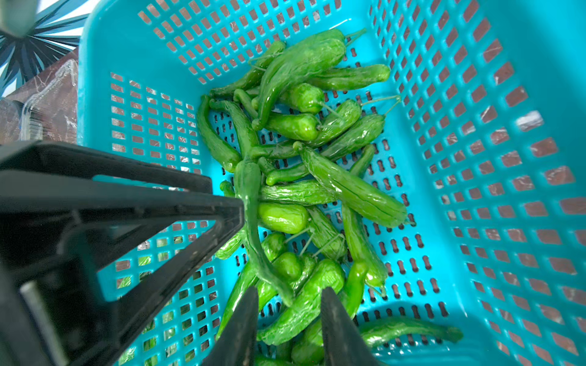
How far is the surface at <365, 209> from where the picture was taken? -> 15.1 cm
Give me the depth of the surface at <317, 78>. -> 19.0 cm
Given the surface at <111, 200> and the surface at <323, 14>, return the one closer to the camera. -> the surface at <111, 200>
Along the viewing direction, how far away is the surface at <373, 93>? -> 19.0 cm
